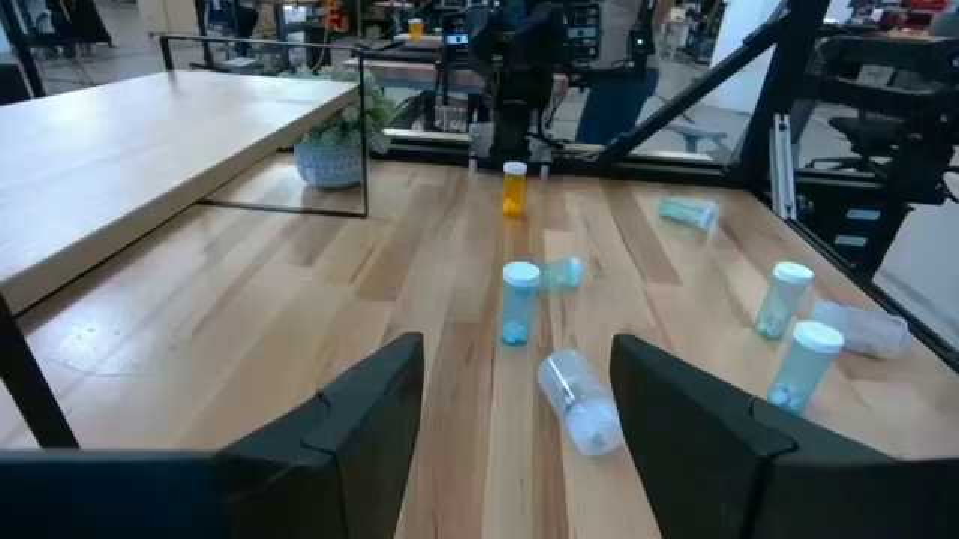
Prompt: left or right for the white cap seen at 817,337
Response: It's right for the white cap seen at 817,337.

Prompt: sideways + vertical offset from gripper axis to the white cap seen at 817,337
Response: The gripper should go 7.8in to the right and 3.4in down.

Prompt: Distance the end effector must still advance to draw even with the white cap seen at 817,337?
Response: I'd say 6.9in.

